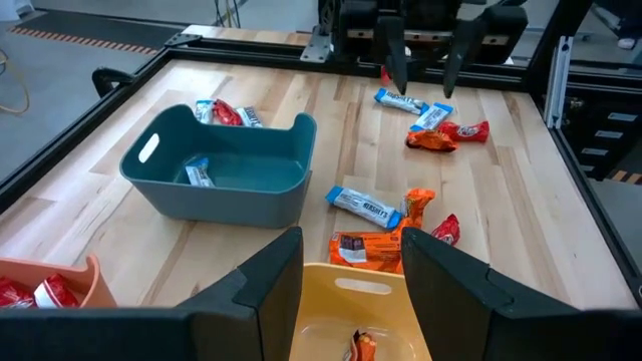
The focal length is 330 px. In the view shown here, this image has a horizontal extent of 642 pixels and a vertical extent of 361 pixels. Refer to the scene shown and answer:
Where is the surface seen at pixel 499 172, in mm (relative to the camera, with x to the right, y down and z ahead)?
(248, -15, 457)

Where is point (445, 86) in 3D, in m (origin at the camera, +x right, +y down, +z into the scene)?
(0.119, -0.095, 0.317)

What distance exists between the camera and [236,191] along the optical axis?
1.048 feet

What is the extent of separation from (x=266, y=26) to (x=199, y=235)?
9.790 feet

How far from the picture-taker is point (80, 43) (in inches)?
103.46

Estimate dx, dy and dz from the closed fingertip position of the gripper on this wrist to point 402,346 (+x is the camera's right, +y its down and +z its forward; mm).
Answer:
(61, 128, 181)

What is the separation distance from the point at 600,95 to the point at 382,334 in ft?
2.001

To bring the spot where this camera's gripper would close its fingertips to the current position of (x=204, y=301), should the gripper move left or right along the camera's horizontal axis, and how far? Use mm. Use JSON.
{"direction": "left", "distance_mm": 32}

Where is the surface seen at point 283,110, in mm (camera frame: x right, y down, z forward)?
(-69, -124, 555)

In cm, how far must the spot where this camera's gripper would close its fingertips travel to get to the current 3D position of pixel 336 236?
25.4

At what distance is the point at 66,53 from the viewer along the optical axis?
250.2 centimetres

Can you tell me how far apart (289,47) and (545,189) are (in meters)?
0.538

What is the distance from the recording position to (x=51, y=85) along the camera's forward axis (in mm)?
2183

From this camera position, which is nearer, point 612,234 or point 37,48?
point 612,234

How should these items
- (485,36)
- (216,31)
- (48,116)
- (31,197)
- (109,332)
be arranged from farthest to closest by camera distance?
(48,116) > (216,31) > (31,197) > (485,36) > (109,332)

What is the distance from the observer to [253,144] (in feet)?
1.466

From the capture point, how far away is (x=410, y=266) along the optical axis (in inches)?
3.80

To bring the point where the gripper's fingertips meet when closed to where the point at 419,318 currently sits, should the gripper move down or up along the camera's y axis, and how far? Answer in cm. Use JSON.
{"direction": "down", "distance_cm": 1.9}

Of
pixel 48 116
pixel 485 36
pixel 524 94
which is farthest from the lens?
pixel 48 116

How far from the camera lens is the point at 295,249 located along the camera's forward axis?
0.287ft

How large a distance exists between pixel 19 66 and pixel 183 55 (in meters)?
2.630

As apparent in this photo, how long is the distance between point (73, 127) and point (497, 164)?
2.080ft

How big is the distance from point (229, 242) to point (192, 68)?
1.444ft

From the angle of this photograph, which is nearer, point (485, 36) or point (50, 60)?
point (485, 36)

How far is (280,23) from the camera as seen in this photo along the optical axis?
297.6 centimetres

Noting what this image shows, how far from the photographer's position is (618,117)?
0.600 meters

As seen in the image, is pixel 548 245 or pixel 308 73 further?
pixel 308 73
